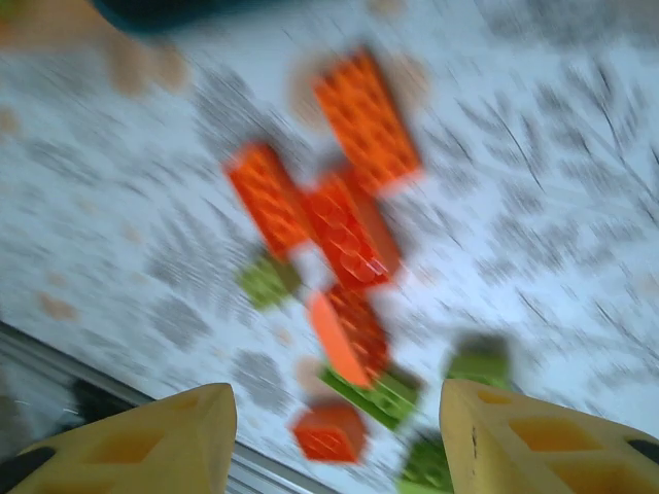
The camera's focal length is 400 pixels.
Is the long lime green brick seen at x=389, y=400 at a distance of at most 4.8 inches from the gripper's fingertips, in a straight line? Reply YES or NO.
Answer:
NO
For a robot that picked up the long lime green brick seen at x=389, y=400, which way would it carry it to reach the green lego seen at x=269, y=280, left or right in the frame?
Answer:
left
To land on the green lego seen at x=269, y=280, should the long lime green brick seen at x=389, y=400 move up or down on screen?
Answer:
up
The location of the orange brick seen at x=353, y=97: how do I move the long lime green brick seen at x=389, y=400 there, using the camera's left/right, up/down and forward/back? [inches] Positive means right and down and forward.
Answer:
-1.0, -6.5, -2.4
